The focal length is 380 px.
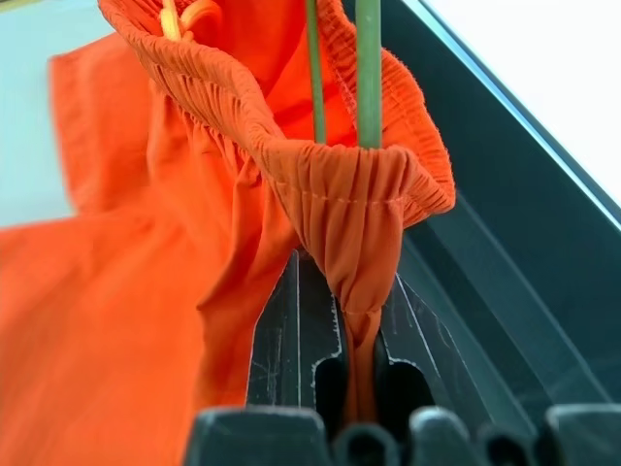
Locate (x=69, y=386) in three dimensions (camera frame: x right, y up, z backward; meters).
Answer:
(-0.116, -0.076, -0.187)

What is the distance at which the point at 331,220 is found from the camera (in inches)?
2.40

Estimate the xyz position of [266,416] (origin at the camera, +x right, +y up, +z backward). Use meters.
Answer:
(-0.005, -0.023, -0.049)

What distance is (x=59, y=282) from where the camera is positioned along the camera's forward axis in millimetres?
201

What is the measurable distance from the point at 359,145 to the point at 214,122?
0.061 metres

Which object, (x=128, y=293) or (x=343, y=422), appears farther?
(x=128, y=293)

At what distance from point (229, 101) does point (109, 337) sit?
158 millimetres

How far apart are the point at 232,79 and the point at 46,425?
19.0 centimetres

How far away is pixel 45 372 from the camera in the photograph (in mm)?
188

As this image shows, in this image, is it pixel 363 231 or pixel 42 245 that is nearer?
pixel 363 231

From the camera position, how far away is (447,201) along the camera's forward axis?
0.091m

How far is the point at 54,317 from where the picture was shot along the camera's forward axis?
19.6cm

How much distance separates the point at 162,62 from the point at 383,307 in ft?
0.308

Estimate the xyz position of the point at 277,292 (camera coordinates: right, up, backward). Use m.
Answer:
(-0.005, -0.011, -0.068)

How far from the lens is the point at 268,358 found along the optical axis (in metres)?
0.059

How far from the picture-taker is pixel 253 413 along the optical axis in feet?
0.160

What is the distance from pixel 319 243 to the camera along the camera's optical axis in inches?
2.55

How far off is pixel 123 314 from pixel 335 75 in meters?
0.162

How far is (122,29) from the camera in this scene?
117 mm

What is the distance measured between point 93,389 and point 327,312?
176 mm

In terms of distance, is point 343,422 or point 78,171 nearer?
point 343,422
